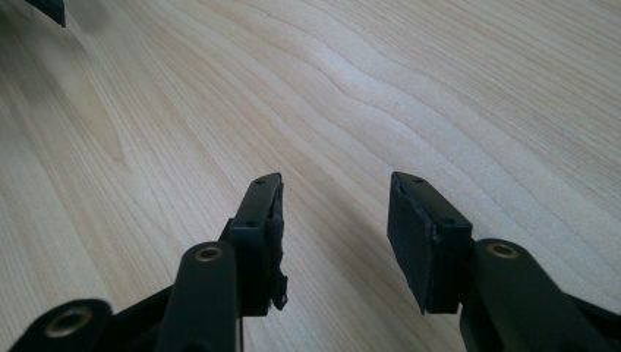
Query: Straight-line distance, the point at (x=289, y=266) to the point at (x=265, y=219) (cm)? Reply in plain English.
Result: A straight line from the point at (x=289, y=266) to the point at (x=265, y=219) would be 6.7 centimetres long.
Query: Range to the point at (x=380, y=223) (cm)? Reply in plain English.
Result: The camera is separated from the point at (x=380, y=223) by 13.3 centimetres.
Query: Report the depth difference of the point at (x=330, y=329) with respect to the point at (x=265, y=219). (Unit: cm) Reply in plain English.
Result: Along the optical axis, the point at (x=330, y=329) is offset behind the point at (x=265, y=219) by 5.0 centimetres.
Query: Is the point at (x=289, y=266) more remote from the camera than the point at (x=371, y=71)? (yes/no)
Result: no
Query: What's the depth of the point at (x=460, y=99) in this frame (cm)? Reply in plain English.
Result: The range from the camera to the point at (x=460, y=99) is 14.3 centimetres.
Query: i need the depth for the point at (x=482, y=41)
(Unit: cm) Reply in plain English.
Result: The point at (x=482, y=41) appears at a camera distance of 14.9 centimetres.
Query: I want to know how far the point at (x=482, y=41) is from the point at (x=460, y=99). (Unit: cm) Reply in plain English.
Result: The point at (x=482, y=41) and the point at (x=460, y=99) are 3.2 centimetres apart.
